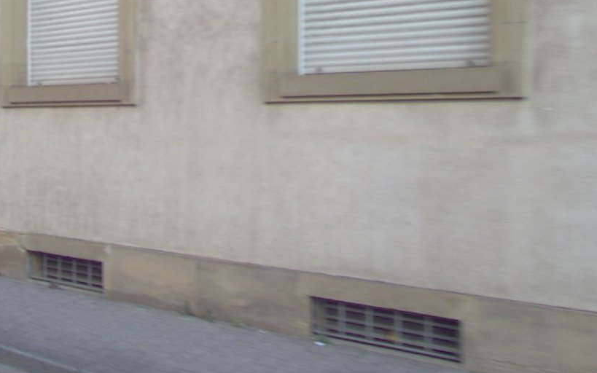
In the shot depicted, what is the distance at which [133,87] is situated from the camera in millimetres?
5718

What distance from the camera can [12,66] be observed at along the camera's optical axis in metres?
6.39

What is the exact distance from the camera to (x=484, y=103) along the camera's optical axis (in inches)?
180

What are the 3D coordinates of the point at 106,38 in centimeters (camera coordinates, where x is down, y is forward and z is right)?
(-123, 605, -164)

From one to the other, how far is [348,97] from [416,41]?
0.55 metres

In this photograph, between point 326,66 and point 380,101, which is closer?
point 380,101

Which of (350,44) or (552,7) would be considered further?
(350,44)

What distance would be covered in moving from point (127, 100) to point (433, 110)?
2.45 metres

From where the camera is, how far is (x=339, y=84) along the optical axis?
4899mm

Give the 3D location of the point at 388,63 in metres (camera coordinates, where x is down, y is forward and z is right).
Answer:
(-0.79, 4.97, 0.58)

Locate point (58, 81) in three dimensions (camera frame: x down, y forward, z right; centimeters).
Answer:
(-92, 637, -218)

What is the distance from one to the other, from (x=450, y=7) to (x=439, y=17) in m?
0.10

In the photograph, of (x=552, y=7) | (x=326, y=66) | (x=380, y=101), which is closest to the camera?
(x=552, y=7)

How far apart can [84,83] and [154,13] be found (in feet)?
2.98

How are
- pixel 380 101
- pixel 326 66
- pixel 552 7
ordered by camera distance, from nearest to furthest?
pixel 552 7 < pixel 380 101 < pixel 326 66

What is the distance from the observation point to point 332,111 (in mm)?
4973

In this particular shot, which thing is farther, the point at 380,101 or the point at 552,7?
the point at 380,101

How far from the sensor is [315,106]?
5040 mm

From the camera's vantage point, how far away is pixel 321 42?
16.9 feet

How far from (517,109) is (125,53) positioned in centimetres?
296

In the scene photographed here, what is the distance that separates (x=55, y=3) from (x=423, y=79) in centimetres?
358

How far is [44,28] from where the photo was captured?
6435 mm

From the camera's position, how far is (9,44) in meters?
6.38
